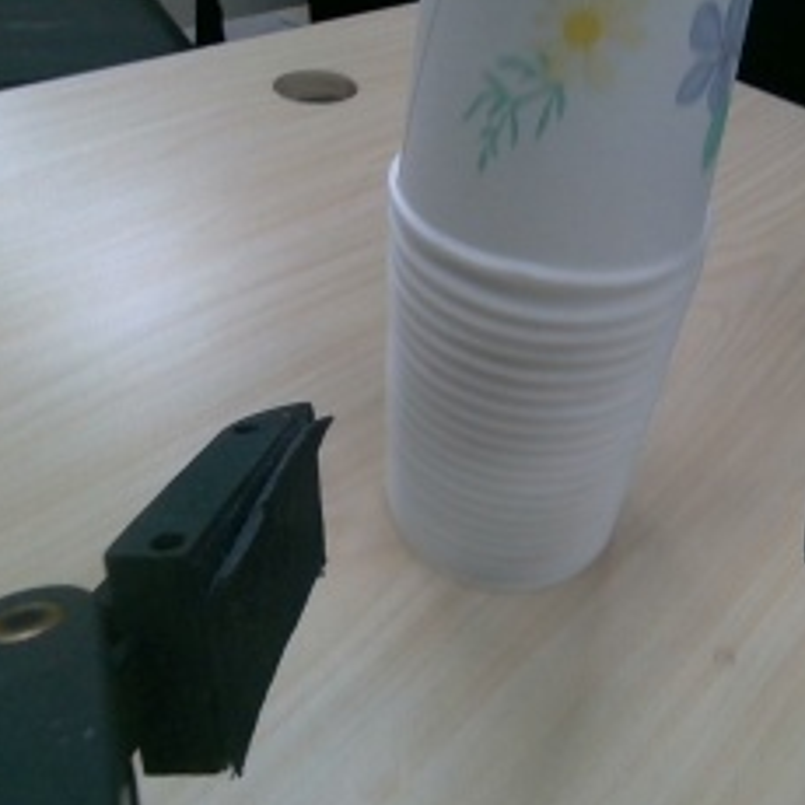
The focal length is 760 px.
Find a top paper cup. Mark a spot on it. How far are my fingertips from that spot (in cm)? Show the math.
Where the fingertips would meet: pixel (558, 453), depth ≈ 11.4 cm
Top paper cup: pixel (572, 85), depth ≈ 12.5 cm
Ahead = object depth − fingertip depth = 12.5 − 11.4 = 1.1 cm
Right of the fingertips ≈ 0.3 cm
Down from the fingertips ≈ -6.0 cm
Total distance = √(ahead² + right² + down²) = √(1.1² + 0.3² + (-6.0)²) = 6.1 cm
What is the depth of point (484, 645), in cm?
20.5
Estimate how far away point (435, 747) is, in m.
0.18
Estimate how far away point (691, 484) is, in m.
0.26
